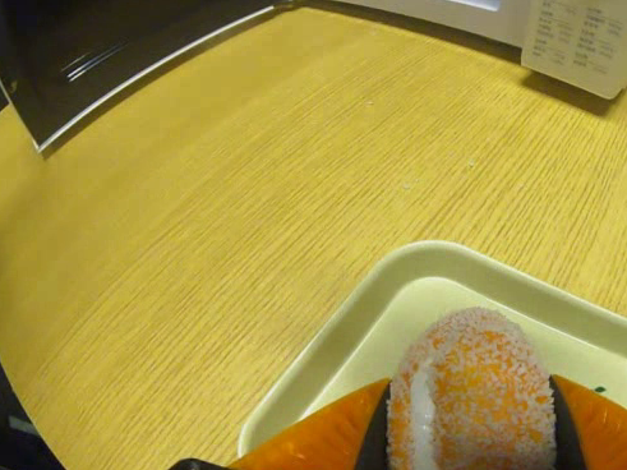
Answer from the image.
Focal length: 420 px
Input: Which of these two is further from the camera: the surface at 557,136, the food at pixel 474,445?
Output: The surface at 557,136 is more distant.
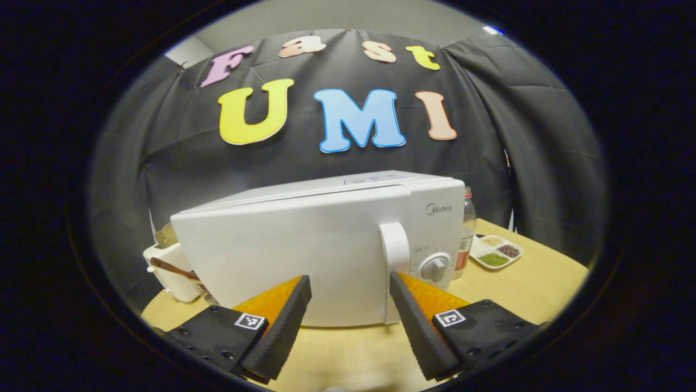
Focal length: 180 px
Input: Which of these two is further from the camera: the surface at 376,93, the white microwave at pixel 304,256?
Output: The surface at 376,93 is more distant.
